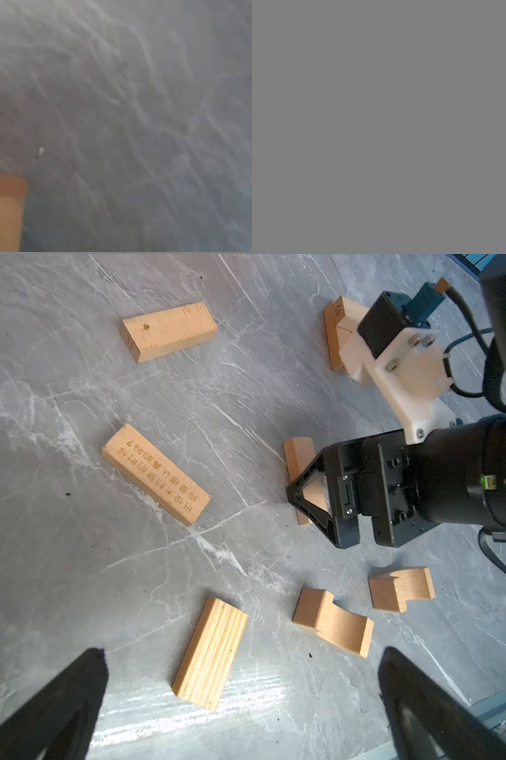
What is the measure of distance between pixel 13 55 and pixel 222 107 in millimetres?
55

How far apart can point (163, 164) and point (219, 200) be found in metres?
0.019

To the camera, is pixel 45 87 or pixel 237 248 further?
pixel 237 248

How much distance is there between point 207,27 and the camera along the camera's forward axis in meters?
0.088

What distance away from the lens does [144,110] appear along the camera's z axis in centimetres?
8.8

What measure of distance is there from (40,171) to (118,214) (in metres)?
0.025

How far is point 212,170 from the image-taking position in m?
0.095

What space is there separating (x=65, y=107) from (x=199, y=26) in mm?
37

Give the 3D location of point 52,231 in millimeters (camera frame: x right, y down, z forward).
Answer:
(-21, 27, 88)

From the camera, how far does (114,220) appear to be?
9.2 centimetres

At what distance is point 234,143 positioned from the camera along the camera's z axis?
0.313 ft

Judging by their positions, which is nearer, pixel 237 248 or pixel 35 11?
pixel 35 11

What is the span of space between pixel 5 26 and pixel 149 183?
53 millimetres

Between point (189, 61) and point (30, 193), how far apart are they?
0.169 feet

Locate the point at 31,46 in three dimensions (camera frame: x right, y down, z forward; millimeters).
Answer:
(-23, -18, 78)

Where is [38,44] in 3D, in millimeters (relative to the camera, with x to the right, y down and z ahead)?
(-22, -18, 78)

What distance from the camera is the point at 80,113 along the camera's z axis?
0.084 metres

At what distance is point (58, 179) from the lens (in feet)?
0.282

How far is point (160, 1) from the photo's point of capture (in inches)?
3.30

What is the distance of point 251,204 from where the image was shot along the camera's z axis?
10.0 centimetres
